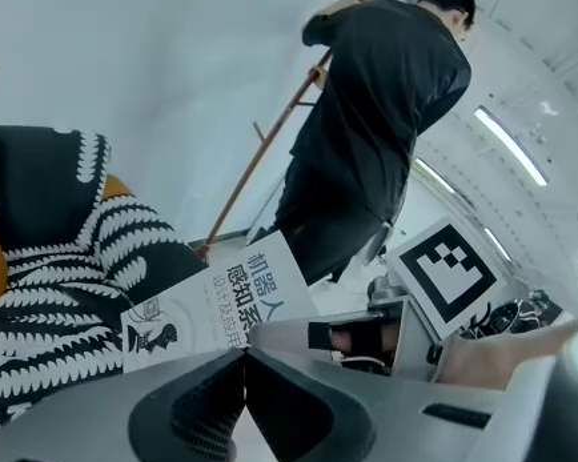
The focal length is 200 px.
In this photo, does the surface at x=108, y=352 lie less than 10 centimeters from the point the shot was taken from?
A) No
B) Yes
A)
